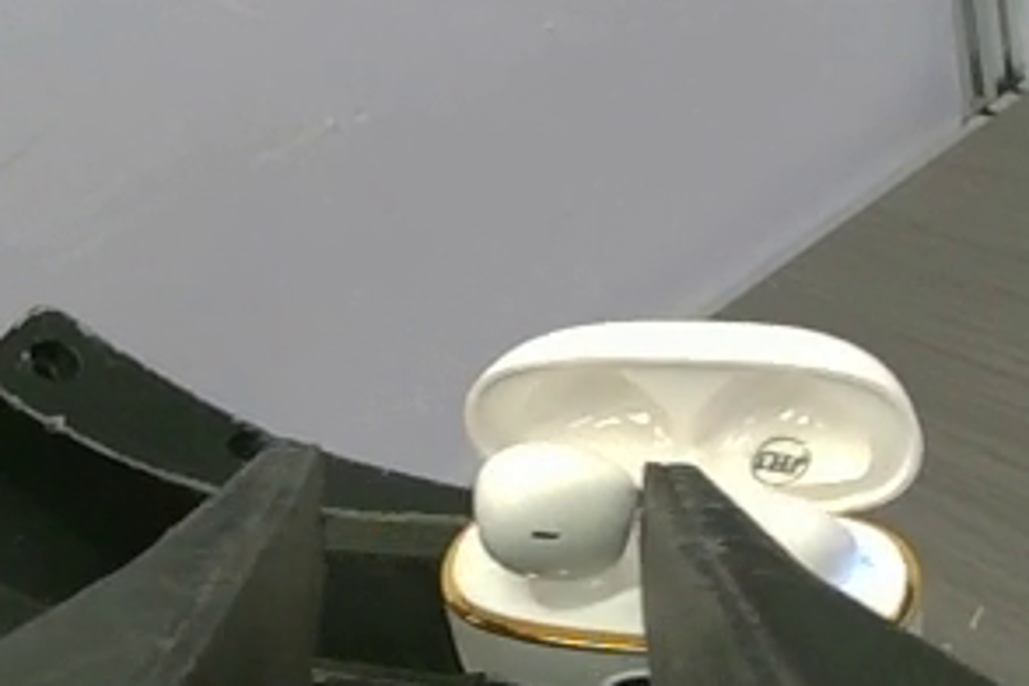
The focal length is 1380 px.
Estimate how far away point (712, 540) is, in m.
0.12
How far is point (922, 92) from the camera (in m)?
0.89
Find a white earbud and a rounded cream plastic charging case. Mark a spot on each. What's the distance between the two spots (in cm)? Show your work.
White earbud: at (551, 505), depth: about 15.4 cm
Rounded cream plastic charging case: at (792, 411), depth: about 15.9 cm
Gap in the image plane: about 3.0 cm
Depth gap = 15.9 - 15.4 = 0.5 cm
Straight-line distance = sqrt(gap in the image plane^2 + depth gap^2) = sqrt(3.0^2 + 0.5^2) = 3.0 cm
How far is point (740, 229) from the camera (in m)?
0.83
